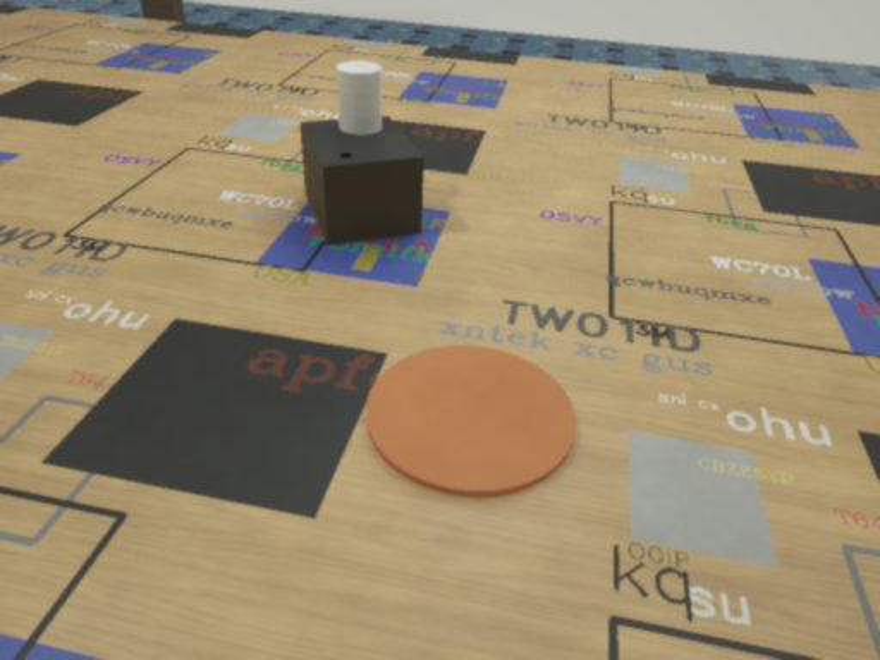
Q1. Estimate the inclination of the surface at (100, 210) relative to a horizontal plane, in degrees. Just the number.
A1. 0

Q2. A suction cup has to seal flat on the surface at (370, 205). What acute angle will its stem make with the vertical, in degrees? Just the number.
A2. 90

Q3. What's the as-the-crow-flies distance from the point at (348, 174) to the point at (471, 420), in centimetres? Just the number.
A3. 19

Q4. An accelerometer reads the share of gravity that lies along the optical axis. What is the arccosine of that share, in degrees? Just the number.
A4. 54

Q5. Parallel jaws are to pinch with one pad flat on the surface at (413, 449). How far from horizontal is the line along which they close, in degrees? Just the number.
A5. 90

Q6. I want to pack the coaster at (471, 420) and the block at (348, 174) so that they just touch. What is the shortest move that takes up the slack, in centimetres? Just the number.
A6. 13

